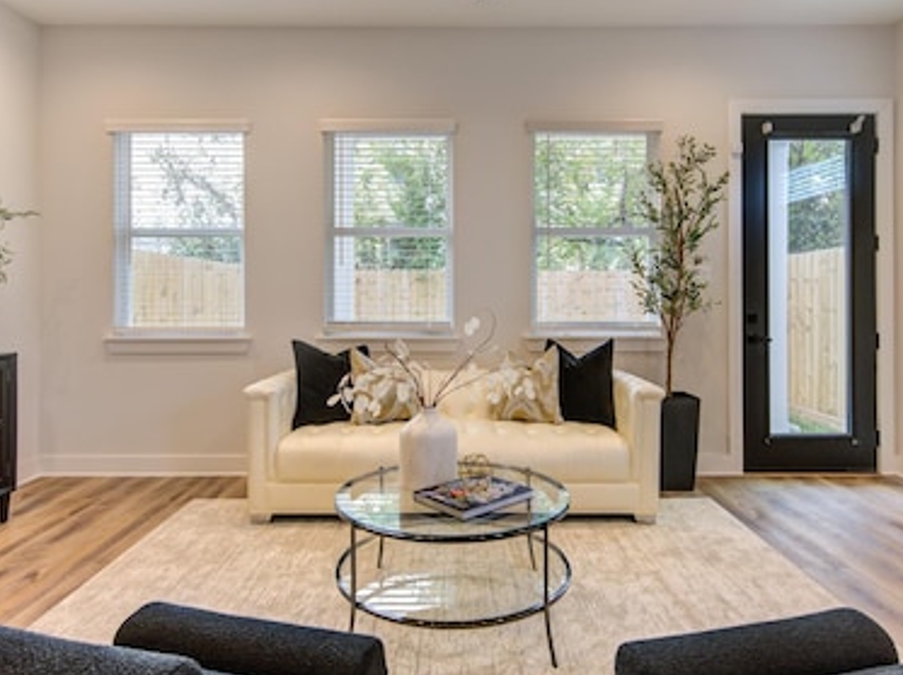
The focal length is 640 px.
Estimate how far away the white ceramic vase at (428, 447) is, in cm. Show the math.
Endpoints: (428, 408), (428, 487)
Physical size ≈ 29.9 cm
Apparent size = 487 - 408 = 79 px
Distance from the camera = focal length · physical size / apparent size = 640 · 29.9 / 79 = 242.2 cm
